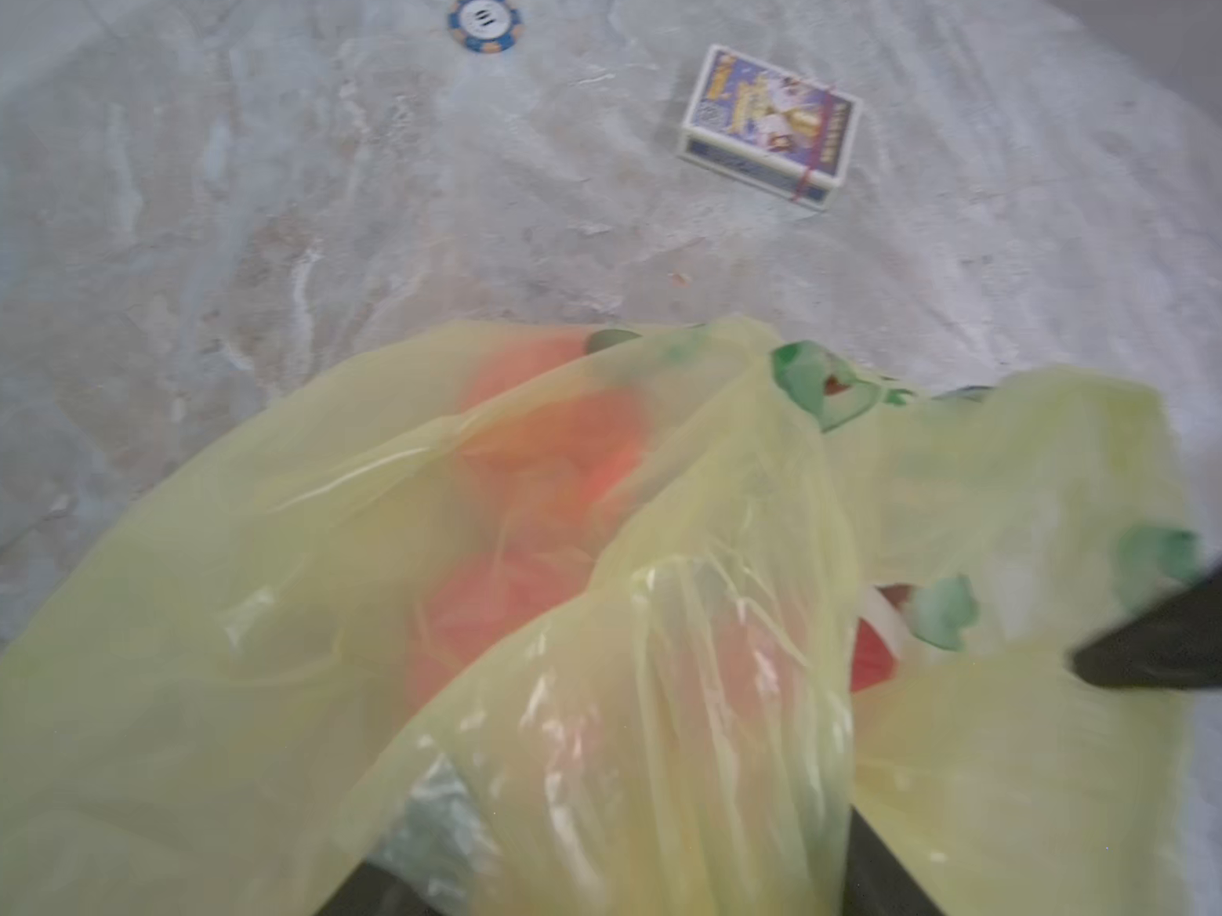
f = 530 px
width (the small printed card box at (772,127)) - 4 inches
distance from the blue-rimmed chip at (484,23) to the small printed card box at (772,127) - 7 inches
